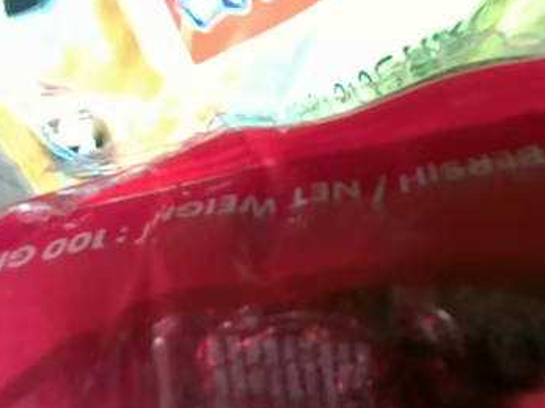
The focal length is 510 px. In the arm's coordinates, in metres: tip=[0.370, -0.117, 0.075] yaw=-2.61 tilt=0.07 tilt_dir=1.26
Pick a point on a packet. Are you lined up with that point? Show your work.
Packet: pixel (128, 32)
Going straight down, the gripper lands at: (355, 170)
Offset right in the picture ≈ -0.052 m
Offset up in the picture ≈ 0.052 m
Picture right, in the arm's axes = (cos(yaw), sin(yaw)) = (cos(-2.61), sin(-2.61)) = (-0.862, -0.507)
Picture up, in the arm's axes = (-sin(yaw), cos(yaw)) = (0.507, -0.862)
Move = offset right * picture right + offset up * picture up = -0.052 * (-0.862, -0.507) + 0.052 * (0.507, -0.862) = (0.071, -0.018) m
Target = tip + move = (0.370, -0.117) + (0.071, -0.018) = (0.441, -0.135) m
Distance to move = sqrt(0.071^2 + (-0.018)^2) = 0.073 m
Lined up (within 0.02 m)? 0.073 >= 0.02, so no
